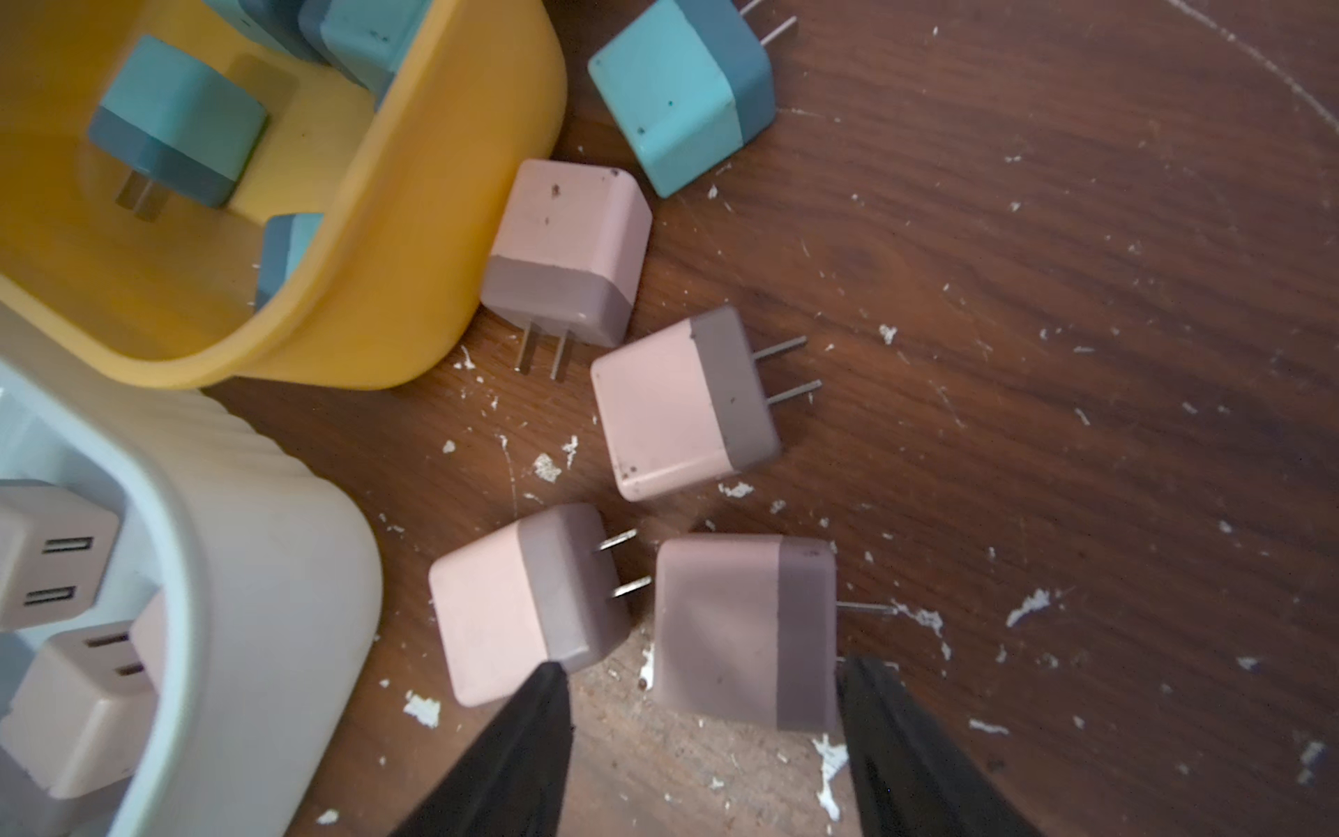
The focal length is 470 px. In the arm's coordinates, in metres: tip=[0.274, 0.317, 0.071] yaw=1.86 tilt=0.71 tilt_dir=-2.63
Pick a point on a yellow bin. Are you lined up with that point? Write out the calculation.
Yellow bin: at (457, 97)
Spot straight below the gripper: (713, 655)
Gap right in the picture ≈ -0.058 m
Gap up in the picture ≈ 0.130 m
Picture right, in the arm's axes = (cos(yaw), sin(yaw)) = (cos(1.86), sin(1.86)) = (-0.285, 0.958)
Picture up, in the arm's axes = (-sin(yaw), cos(yaw)) = (-0.958, -0.285)
Move = gap right × picture right + gap up × picture up = -0.058 × (-0.285, 0.958) + 0.130 × (-0.958, -0.285) = (-0.108, -0.093) m
Goal = tip + move = (0.274, 0.317) + (-0.108, -0.093) = (0.166, 0.224) m
Distance to move = √((-0.108)² + (-0.093)²) = 0.143 m
Lined up (within 0.02 m)? 0.143 ≥ 0.02, so no
